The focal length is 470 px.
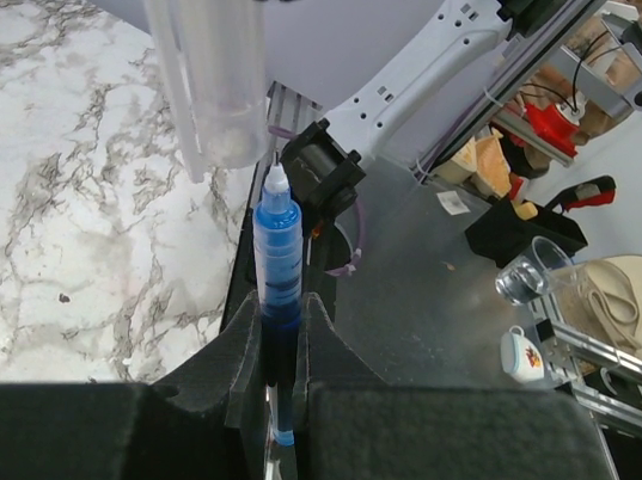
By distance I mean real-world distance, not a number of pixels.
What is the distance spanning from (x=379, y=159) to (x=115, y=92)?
1.426ft

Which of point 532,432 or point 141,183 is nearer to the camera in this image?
point 532,432

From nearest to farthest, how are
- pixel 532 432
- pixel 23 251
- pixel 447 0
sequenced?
pixel 532 432 → pixel 23 251 → pixel 447 0

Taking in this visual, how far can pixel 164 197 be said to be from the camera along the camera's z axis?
515 millimetres

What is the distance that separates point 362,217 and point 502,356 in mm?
279

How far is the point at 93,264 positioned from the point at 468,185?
71.4 cm

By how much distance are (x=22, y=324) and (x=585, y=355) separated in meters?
0.79

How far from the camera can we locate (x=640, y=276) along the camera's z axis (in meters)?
1.32

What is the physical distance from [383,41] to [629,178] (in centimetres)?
231.7

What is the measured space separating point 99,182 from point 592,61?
28.16 inches

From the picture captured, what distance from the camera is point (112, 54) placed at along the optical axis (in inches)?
24.06

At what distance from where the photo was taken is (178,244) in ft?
1.60

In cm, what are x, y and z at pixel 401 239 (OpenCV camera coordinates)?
(12.0, -0.1, 70.7)

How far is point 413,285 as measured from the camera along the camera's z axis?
65.7 centimetres

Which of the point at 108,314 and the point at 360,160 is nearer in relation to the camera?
the point at 108,314

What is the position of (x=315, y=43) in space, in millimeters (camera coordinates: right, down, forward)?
(-9, -303, 723)

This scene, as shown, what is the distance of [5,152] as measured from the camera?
0.44 metres

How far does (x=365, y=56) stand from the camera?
2.406 feet

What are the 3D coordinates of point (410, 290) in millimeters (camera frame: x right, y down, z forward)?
(123, 70, 647)

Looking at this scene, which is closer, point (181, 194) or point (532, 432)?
point (532, 432)

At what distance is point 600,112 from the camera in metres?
1.32

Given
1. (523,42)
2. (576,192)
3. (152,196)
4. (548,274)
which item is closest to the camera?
(152,196)

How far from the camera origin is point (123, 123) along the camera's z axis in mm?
548
